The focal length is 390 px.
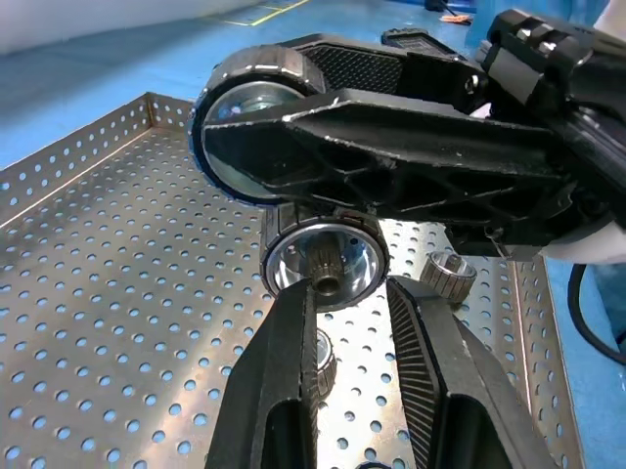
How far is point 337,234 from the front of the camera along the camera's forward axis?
10.8cm

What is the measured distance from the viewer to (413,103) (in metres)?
0.08

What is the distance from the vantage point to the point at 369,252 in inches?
4.27

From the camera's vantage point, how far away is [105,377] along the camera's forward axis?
0.21m

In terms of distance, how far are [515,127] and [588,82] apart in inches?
0.71

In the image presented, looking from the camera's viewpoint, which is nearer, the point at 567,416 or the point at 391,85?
the point at 391,85

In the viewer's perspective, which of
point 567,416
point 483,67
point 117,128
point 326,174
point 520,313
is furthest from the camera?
point 117,128

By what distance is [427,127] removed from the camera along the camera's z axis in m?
0.08

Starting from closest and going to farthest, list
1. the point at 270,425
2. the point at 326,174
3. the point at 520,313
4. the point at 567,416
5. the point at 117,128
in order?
the point at 270,425 < the point at 326,174 < the point at 567,416 < the point at 520,313 < the point at 117,128

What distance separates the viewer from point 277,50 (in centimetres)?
10.1

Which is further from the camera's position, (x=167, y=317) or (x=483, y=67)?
(x=167, y=317)

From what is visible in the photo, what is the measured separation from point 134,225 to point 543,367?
298 millimetres

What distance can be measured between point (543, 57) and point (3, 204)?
34.5 cm

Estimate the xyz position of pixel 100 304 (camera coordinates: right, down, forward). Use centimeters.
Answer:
(-13.6, 4.1, 24.4)

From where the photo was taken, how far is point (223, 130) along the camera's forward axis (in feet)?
0.26

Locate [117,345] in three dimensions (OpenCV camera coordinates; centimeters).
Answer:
(-11.4, 6.1, 22.4)

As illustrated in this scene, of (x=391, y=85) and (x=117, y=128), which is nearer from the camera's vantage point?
(x=391, y=85)

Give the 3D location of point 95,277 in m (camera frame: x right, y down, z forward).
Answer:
(-0.149, 0.025, 0.262)

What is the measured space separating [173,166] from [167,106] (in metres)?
0.08

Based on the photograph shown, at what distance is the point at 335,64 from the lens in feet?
0.37

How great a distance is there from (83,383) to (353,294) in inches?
6.92

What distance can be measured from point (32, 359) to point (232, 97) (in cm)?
20.8

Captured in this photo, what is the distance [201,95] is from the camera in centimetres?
9.3
